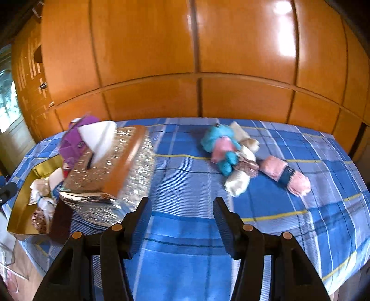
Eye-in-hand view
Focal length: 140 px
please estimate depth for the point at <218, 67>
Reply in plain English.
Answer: The distance from the camera to the point at <218, 67> is 38.8 centimeters.
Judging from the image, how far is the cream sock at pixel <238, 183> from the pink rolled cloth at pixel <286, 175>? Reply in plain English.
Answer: In the real scene, the cream sock at pixel <238, 183> and the pink rolled cloth at pixel <286, 175> are separated by 11.2 centimeters, point to point.
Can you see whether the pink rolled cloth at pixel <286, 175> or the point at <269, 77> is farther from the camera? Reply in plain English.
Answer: Between the pink rolled cloth at pixel <286, 175> and the point at <269, 77>, the object deeper in the scene is the point at <269, 77>.
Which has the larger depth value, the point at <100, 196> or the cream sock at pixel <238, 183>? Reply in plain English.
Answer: Of the point at <100, 196> and the cream sock at pixel <238, 183>, the one with the larger depth is the cream sock at pixel <238, 183>.
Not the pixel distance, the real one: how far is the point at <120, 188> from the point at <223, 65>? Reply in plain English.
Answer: Measured point to point, the point at <120, 188> and the point at <223, 65> are 46.9 centimeters apart.
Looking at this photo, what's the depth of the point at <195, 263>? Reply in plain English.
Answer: The point at <195, 263> is at a depth of 16.1 centimeters.
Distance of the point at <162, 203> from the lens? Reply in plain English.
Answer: The camera's distance to the point at <162, 203> comes out to 24.2 centimeters.
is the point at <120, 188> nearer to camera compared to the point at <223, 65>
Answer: Yes.
